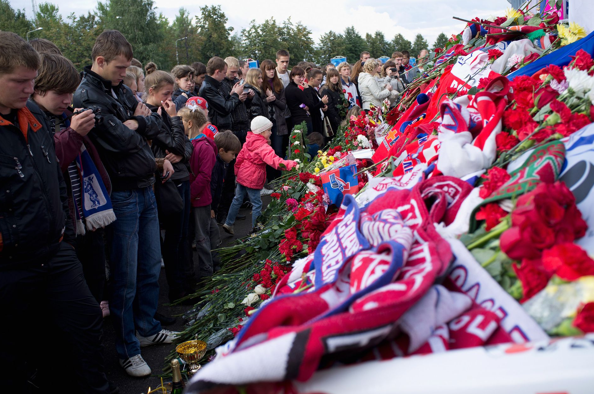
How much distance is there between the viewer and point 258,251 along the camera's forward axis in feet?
12.8

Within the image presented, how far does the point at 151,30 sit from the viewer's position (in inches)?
1893

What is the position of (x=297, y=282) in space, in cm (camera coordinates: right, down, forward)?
(0, 29, 153)

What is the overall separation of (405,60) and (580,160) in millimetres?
12246

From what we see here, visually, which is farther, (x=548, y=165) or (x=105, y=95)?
(x=105, y=95)

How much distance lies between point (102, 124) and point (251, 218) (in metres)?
3.84

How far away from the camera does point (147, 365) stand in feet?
10.5

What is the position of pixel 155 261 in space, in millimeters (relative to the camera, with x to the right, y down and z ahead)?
(-1079, 491, 3495)

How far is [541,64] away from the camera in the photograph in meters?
2.10

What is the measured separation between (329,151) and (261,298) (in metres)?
2.14

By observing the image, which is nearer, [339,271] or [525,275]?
[525,275]

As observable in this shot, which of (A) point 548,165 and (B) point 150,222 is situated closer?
(A) point 548,165

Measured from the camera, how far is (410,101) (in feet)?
12.1

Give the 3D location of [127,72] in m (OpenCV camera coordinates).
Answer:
(-1.55, -1.14, 4.18)

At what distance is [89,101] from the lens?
2957 millimetres

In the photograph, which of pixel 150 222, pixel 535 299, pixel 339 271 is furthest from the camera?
pixel 150 222

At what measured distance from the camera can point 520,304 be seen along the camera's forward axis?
1030 mm

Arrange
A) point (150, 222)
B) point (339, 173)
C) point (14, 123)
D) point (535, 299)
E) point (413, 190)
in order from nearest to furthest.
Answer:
point (535, 299) < point (413, 190) < point (14, 123) < point (339, 173) < point (150, 222)

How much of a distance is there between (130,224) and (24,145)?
1029 mm

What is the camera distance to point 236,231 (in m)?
6.11

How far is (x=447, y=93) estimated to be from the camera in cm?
257

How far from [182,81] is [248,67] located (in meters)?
3.74

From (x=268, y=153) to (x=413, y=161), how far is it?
11.8 ft
